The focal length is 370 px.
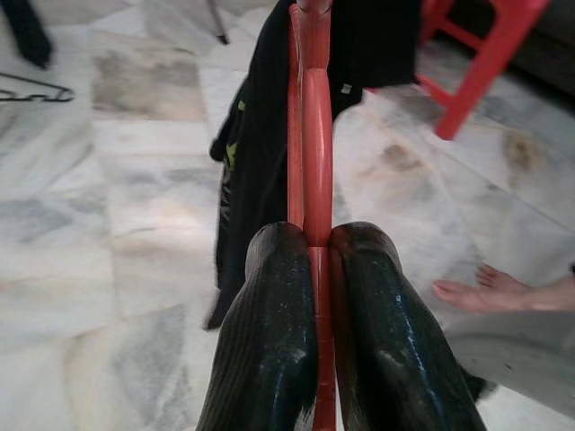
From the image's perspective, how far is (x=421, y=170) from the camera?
3.525 feet

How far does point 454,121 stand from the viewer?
3.579ft

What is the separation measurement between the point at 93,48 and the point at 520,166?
134.8cm

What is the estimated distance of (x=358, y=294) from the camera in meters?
0.066

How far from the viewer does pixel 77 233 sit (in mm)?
826

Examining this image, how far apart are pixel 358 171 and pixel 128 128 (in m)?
0.634

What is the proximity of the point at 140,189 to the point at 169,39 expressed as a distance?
0.530 meters

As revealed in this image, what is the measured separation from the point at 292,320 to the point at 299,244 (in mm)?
22

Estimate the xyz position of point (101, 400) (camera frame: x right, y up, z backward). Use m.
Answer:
(-0.368, -0.359, -0.698)

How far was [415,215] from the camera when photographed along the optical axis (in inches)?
39.14

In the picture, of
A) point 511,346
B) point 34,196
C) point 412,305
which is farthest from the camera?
point 34,196

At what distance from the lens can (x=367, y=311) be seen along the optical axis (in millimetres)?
63

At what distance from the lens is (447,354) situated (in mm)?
61

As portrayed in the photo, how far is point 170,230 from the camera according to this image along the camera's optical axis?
0.860m

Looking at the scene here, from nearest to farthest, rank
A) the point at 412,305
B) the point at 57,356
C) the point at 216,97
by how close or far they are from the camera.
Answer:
the point at 412,305 < the point at 57,356 < the point at 216,97

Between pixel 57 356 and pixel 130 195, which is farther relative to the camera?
pixel 130 195

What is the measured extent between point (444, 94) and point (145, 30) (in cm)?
93.0

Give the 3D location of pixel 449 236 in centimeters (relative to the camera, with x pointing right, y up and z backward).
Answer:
(42.6, -5.6, -97.0)

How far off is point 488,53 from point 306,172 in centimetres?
106.0

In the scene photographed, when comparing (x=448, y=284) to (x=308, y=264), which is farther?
(x=448, y=284)

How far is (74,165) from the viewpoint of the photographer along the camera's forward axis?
88.9 cm

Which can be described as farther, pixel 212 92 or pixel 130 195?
pixel 212 92

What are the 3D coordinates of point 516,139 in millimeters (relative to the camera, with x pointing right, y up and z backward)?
(744, 252, -1191)
